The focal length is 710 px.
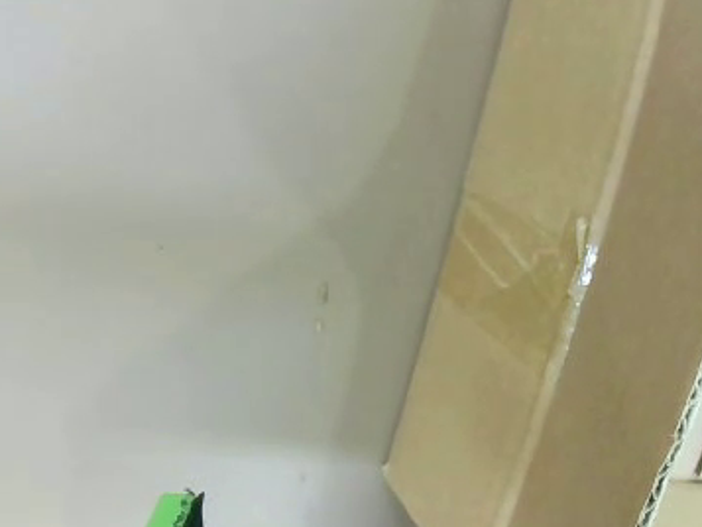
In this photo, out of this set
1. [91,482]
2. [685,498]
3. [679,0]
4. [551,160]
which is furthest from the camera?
[685,498]

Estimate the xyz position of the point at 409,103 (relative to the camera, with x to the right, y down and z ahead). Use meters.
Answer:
(0.025, -0.069, 0.302)

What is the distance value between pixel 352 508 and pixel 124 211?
0.18m

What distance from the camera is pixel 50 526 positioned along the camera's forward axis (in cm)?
29.5

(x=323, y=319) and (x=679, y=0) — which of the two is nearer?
(x=679, y=0)

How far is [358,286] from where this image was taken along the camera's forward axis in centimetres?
31.4

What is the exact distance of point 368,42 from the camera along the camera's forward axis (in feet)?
0.95

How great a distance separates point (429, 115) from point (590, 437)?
6.88 inches

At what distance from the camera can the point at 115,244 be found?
27.8 cm

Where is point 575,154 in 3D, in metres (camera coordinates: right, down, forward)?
(0.077, -0.039, 0.237)

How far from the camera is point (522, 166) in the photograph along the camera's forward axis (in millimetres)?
271

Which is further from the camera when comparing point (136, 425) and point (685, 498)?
point (685, 498)

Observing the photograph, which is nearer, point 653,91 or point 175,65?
point 653,91

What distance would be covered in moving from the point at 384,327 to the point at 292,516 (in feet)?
0.34

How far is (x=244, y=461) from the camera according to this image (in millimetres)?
317

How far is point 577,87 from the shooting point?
0.796ft

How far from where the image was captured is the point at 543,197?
9.90 inches

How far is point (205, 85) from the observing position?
275 mm

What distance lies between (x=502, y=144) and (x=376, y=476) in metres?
0.17

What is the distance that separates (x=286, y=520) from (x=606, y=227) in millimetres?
213

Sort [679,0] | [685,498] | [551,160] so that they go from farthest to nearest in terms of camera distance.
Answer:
[685,498], [551,160], [679,0]

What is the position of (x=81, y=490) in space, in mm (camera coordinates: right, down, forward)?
(-123, 101, 296)

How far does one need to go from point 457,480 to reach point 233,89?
18.1cm
